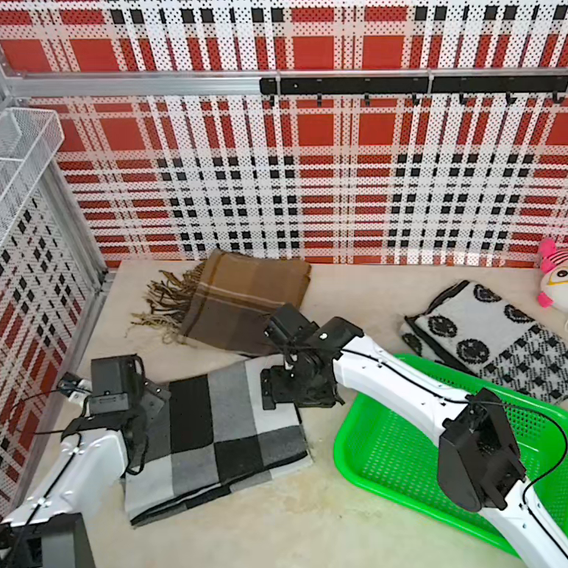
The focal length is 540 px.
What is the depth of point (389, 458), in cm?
94.4
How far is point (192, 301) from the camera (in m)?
1.145
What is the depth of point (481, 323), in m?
1.086
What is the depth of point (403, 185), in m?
1.128
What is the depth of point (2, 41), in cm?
87.3
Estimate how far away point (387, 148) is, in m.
1.051
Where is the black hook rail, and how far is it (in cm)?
(367, 87), 89.9 cm
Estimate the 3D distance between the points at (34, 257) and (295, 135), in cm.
55.4
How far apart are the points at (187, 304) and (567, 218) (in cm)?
84.3
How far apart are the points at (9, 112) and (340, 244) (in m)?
0.684
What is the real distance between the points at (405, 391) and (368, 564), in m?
0.343
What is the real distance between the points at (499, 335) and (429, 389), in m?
0.470
